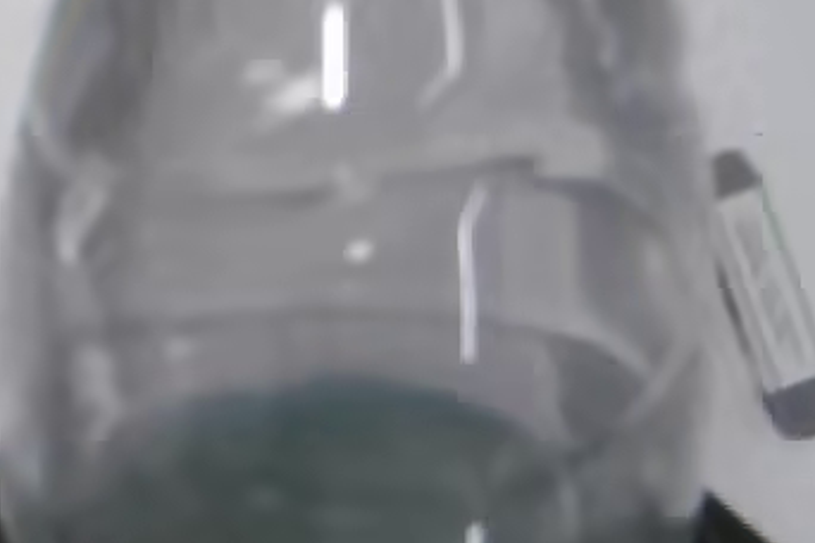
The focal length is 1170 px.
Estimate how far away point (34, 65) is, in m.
0.271
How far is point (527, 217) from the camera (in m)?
0.273
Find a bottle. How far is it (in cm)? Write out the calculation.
Pixel: (444, 58)
Edges: (3, 250), (704, 250)
Apparent span = 704 - 3 = 701 px
True span: about 16.1 cm
Distance from the camera = focal length * true span / apparent span = 1170 * 16.1 / 701 = 26.9 cm
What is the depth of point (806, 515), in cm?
28.1
